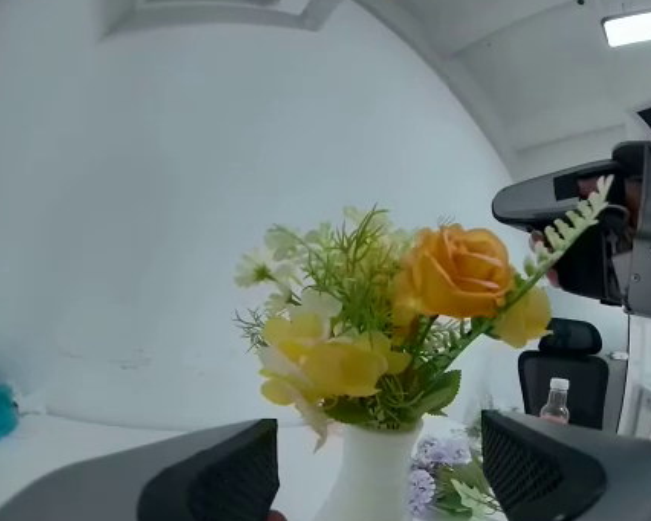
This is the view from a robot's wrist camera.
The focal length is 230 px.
What's the as-the-crow-flies distance from the surface at column 204, row 297 to the surface at column 259, row 113? Answer: 18.2in
Range to the surface at column 497, row 176? Answer: 55.0in
Range to the surface at column 191, row 153? Answer: 19.0in
Where along the depth axis is the surface at column 204, row 203, counting from the camera? Answer: 19.0in
